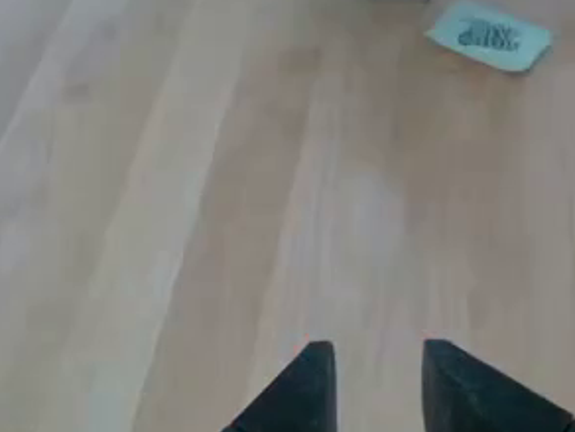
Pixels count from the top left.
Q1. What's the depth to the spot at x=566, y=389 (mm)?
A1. About 246 mm from the camera.

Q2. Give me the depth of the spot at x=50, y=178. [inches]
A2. Depth: 14.5 in.

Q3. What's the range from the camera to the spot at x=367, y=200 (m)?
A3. Close to 0.313 m.

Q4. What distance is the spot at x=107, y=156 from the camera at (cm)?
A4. Roughly 36.6 cm.

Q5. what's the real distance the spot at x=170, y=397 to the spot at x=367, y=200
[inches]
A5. It's about 5.1 in.

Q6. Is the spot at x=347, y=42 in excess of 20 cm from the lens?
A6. yes

